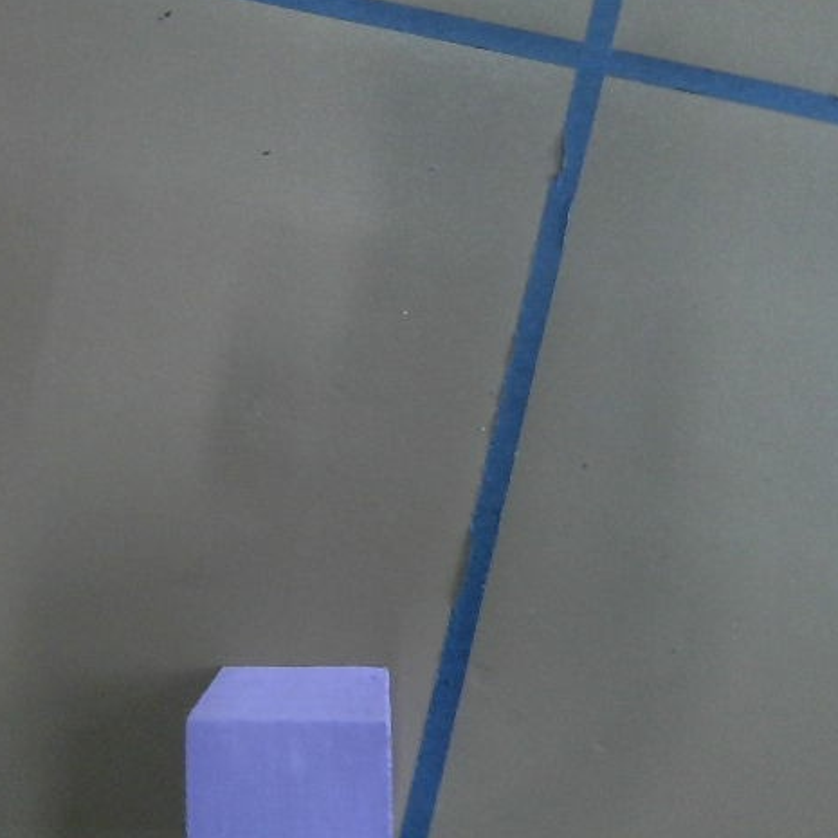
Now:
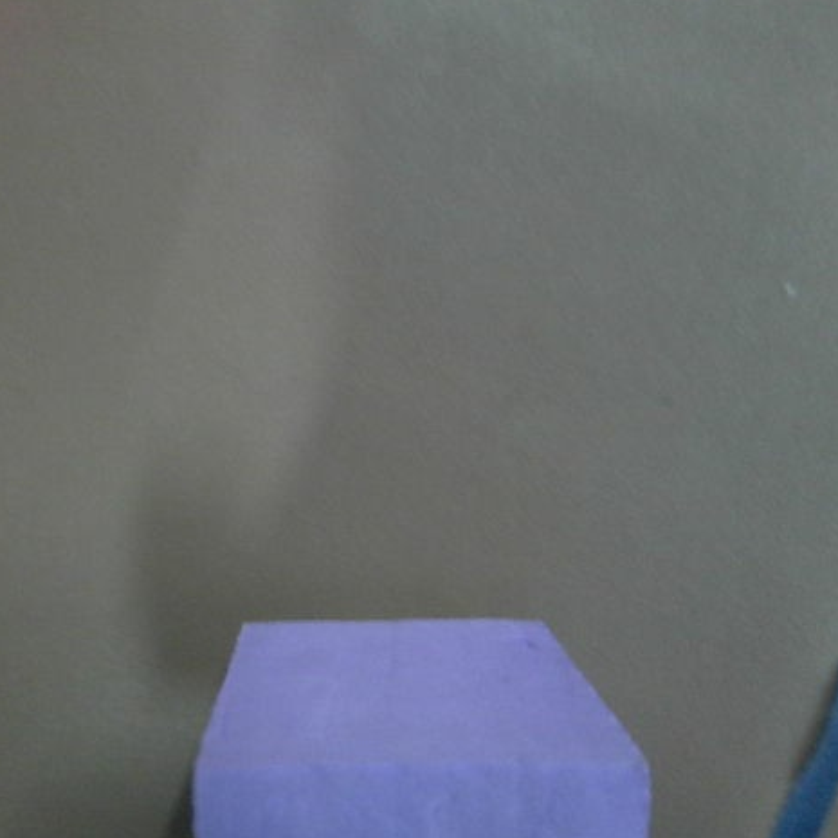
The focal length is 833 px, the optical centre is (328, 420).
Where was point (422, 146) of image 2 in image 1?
[182, 267]
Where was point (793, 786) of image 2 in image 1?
[454, 618]
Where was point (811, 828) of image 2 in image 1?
[469, 642]
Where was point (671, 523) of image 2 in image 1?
[357, 468]
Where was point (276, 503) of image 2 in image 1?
[123, 488]
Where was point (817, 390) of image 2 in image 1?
[431, 377]
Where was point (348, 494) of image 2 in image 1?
[165, 476]
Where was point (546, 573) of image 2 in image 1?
[288, 508]
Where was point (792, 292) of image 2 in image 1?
[408, 322]
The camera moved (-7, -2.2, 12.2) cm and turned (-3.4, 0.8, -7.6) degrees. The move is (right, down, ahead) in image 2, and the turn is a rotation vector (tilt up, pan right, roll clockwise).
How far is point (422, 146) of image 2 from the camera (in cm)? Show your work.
Same point in image 1: (182, 267)
Lens distortion: small
Without the rotation = (182, 267) rotated by (3.4, -0.8, 7.6) degrees = (193, 196)
Shift in x = 193 - 422 = -229 px
Pixels from centre = 193 - 328 = -135 px
Depth = (focal length · move right - pixels from centre · move ahead) / shift = (833 · (-7) - (-135) · 12.2) / (-229) = (-5831 - (-1647)) / (-229) = -4184 / (-229) = 18.3 cm
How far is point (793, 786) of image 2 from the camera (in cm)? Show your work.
Same point in image 1: (454, 618)
Lens distortion: small
Without the rotation = (454, 618) rotated by (3.4, -0.8, 7.6) degrees = (417, 580)
Shift in x = 417 - 793 = -376 px
Pixels from centre = 417 - 328 = 89 px
Depth = (focal length · move right - pixels from centre · move ahead) / shift = (833 · (-7) - 89 · 12.2) / (-376) = (-5831 - 1085.8) / (-376) = -6916.8 / (-376) = 18.4 cm
